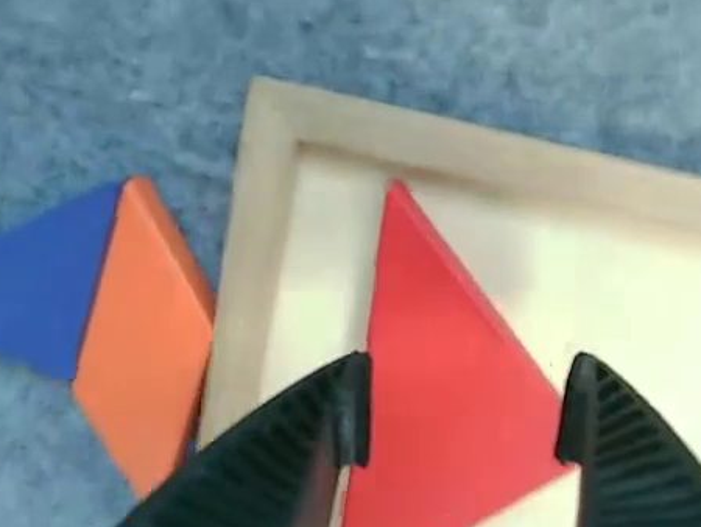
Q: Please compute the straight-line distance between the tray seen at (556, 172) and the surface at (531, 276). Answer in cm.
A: 2.3 cm
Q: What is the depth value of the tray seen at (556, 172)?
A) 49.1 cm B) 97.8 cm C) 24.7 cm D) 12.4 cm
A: D) 12.4 cm
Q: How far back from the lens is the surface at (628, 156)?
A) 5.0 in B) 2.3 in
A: A) 5.0 in
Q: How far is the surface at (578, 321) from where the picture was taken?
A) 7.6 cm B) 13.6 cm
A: B) 13.6 cm
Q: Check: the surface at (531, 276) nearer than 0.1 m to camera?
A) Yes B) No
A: B) No
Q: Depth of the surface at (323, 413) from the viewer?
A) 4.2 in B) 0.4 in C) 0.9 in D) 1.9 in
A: A) 4.2 in
